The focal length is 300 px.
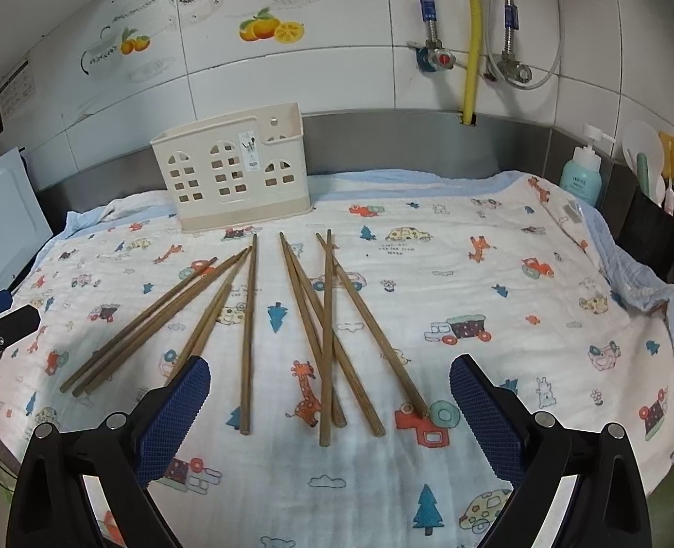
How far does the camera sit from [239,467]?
157mm

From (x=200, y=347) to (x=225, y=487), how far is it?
12.3cm

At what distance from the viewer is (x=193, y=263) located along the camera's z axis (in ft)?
1.082

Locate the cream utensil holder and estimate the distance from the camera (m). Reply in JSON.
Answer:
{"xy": [231, 171], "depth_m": 0.337}

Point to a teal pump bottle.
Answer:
[580,177]

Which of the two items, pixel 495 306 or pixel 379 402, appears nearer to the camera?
pixel 379 402

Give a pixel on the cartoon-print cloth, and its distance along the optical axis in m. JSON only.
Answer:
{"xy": [474, 284], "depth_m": 0.270}

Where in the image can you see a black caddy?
[651,231]

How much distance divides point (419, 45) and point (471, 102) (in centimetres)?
12.4

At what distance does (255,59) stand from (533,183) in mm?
470

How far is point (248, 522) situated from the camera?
12.7 centimetres

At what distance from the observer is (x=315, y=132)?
428 mm

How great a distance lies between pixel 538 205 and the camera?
14.53 inches

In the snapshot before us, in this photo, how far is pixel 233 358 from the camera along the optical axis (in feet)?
0.742

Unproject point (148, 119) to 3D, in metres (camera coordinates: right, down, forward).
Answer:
(-0.335, -0.279, 0.405)

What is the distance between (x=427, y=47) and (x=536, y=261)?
33.3 cm

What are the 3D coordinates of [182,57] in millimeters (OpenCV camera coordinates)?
(-248, -354, 344)

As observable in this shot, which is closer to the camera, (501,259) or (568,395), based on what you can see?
(568,395)

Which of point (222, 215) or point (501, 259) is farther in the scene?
point (222, 215)

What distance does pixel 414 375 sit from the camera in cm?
20.4

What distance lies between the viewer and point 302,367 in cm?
21.8
